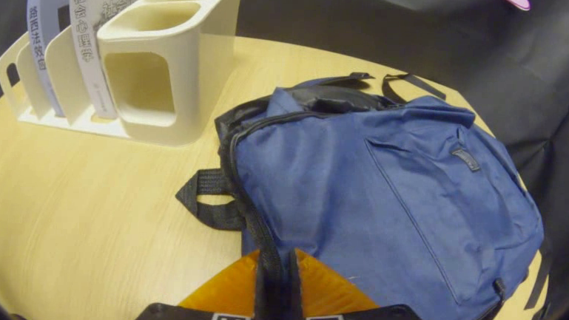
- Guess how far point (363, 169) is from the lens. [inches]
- Point (363, 169) sits about 9.9 in away.
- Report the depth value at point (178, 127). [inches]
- About 11.0 in from the camera.
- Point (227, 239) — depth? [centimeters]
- I'd estimate 21.9 cm.
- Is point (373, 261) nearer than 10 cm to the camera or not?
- no
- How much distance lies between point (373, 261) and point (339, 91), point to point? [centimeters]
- ~24.4 cm
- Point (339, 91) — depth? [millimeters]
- Maybe 316 mm.
